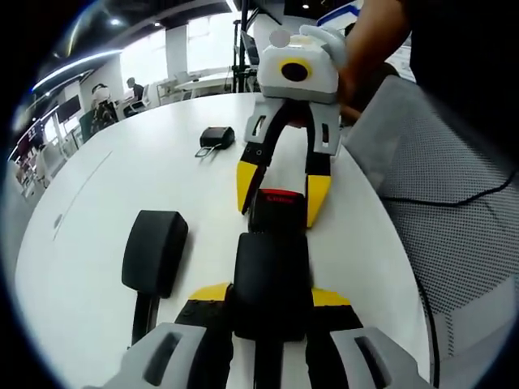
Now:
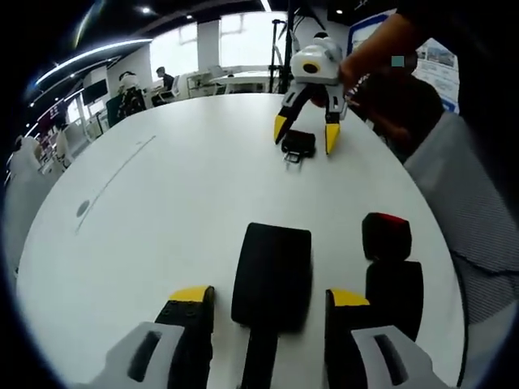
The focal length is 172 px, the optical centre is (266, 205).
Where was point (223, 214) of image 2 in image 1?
[141, 203]
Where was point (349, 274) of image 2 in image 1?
[232, 247]
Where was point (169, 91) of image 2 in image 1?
[140, 101]
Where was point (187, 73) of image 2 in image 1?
[157, 81]
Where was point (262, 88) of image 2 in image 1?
[230, 89]
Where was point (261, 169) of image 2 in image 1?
[179, 163]
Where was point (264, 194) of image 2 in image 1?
[174, 183]
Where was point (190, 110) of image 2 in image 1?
[145, 120]
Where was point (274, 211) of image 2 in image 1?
[177, 195]
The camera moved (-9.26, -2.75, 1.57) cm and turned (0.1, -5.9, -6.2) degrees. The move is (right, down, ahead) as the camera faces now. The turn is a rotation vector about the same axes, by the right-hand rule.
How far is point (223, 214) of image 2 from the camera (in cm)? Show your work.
Same point in image 1: (141, 203)
Lens distortion: too large to triangulate
Depth by eye ≈ 17.5 cm
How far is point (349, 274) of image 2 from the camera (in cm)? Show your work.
Same point in image 1: (232, 247)
Lens distortion: too large to triangulate
Depth by eye ≈ 13.3 cm
